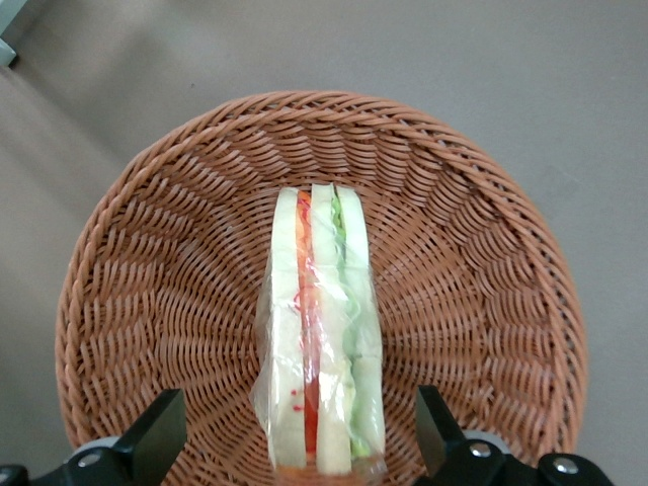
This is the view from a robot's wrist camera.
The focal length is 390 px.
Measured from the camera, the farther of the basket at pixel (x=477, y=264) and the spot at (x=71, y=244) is the spot at (x=71, y=244).
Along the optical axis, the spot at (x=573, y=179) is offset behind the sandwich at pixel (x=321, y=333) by 90 millimetres.
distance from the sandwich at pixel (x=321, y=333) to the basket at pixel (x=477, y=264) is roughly 118 millimetres
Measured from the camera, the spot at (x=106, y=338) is 235 millimetres away.
